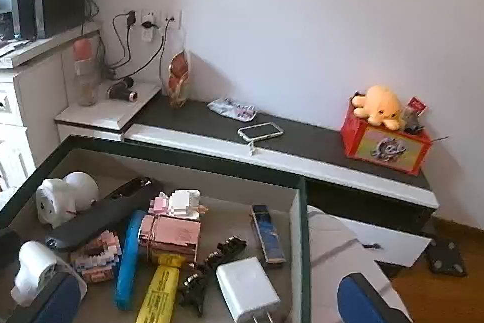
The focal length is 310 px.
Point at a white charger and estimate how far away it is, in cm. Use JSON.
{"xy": [248, 288], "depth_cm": 24.6}
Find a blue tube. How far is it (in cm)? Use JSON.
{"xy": [127, 261], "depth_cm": 25.4}
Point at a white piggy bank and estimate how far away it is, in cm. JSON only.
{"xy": [62, 196], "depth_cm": 27.3}
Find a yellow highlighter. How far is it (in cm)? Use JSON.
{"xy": [155, 308], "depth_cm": 23.3}
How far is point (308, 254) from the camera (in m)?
0.24
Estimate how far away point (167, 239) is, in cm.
26.5
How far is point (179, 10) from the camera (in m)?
1.06
